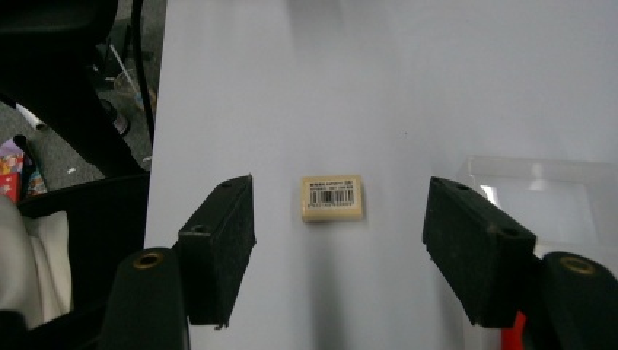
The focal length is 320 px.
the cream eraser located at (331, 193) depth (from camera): 169 millimeters
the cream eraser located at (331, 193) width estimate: 32 millimeters
